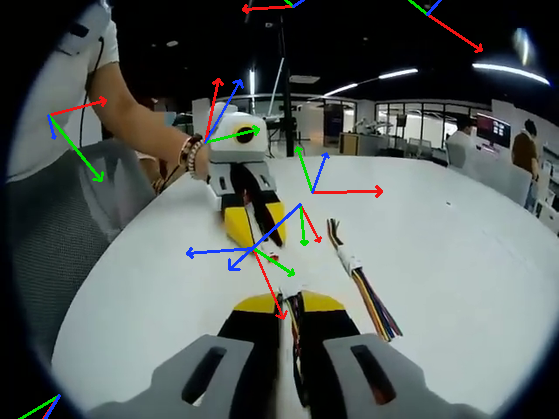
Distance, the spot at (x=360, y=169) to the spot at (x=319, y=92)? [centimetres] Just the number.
616.5
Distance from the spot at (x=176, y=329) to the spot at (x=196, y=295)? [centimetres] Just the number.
3.5
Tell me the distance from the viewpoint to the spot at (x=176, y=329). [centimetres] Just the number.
9.1
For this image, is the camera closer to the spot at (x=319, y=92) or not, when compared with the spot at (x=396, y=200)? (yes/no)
no
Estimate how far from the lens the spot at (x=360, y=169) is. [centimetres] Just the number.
48.2
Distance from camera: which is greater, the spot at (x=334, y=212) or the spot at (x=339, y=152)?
spot at (x=339, y=152)
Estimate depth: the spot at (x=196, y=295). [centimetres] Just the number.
12.2
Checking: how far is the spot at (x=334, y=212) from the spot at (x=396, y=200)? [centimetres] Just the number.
13.5
